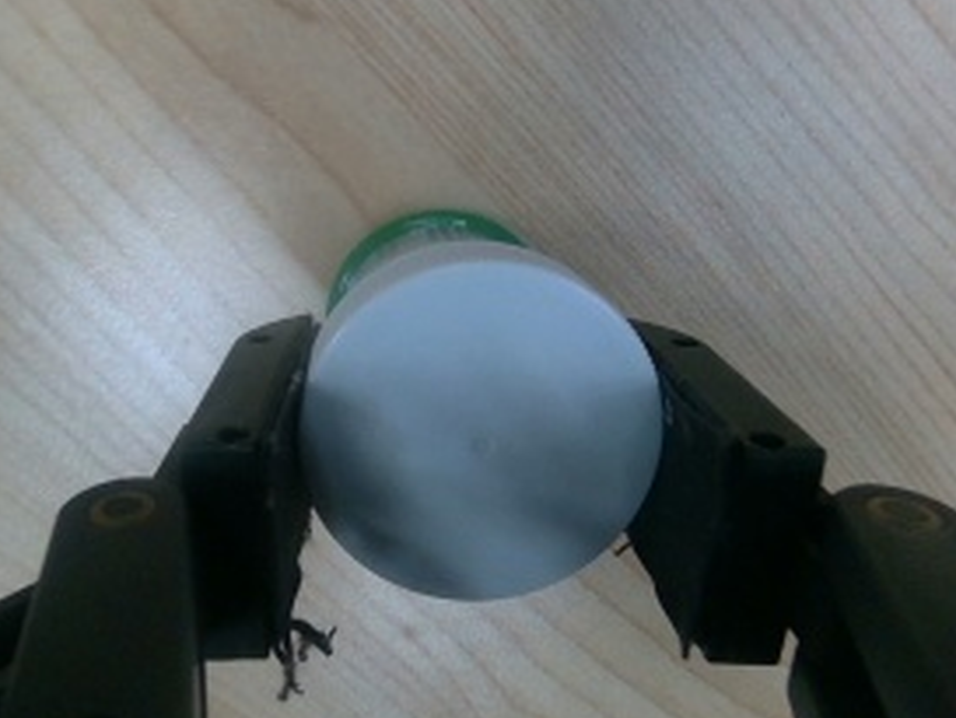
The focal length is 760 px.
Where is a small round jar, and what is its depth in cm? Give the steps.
Location: (481, 429)
Endpoints: (318, 341), (643, 504)
Apparent size = sqrt((643 - 318)^2 + (504 - 341)^2) = 364 px
True size ≈ 3.9 cm
Depth = focal length * true size / apparent size = 760 * 3.9 / 364 = 8.1 cm
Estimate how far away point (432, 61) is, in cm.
12.6
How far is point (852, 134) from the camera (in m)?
0.13
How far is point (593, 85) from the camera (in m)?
0.13
